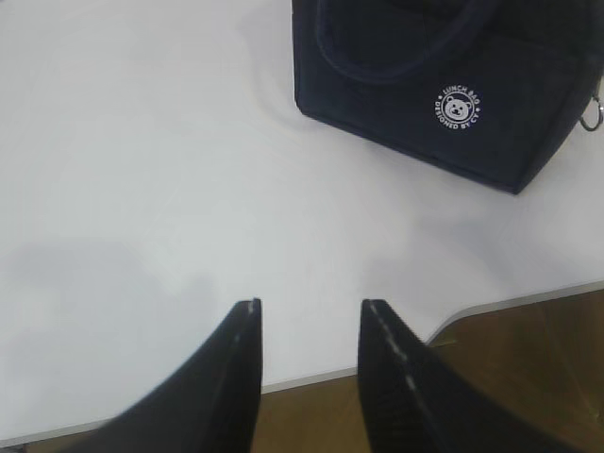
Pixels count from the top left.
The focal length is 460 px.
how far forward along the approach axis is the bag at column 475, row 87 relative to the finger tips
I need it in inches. About 9.6 in.
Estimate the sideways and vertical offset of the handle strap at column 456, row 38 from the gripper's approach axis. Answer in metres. 0.099 m right, then 0.071 m up.
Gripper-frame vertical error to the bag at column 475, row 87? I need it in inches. 1.5 in up.
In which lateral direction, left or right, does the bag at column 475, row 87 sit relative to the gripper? Right.
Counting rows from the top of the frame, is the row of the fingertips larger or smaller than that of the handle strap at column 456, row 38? Larger.
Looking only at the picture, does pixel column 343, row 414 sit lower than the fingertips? Yes.
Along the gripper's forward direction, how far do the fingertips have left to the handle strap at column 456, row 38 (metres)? About 0.235 m.
